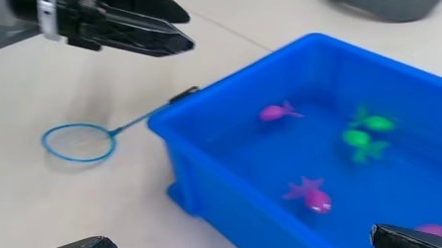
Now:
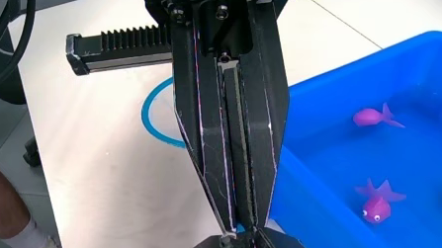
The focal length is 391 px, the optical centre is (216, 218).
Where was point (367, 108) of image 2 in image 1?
[270, 105]
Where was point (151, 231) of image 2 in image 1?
hidden
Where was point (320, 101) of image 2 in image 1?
[224, 103]
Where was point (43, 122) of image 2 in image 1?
out of view
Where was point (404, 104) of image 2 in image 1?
[303, 98]
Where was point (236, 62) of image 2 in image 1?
moved
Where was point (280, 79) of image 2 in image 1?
moved
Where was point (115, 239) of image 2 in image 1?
out of view
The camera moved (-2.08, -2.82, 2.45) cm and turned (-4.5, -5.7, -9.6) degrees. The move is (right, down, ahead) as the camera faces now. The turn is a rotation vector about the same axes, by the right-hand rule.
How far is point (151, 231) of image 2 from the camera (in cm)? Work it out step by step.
Match in image 1: hidden, so can't triangulate
Depth ≈ 30.9 cm
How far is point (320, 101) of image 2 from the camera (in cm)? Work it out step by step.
Match in image 1: (224, 103)
Lens distortion: small
Without the rotation = (224, 103) rotated by (4.5, 5.7, 9.6) degrees = (286, 74)
Disparity in x = 286 − 320 = -34 px
Pixels from centre = 286 − 216 = 70 px
Depth = (focal length × move right − pixels from centre × move ahead) ÷ disparity = (391 × (-2.08) − 70 × 2.45) ÷ (-34) = (-813.28 − 171.5) ÷ (-34) = -984.78 ÷ (-34) = 29.0 cm
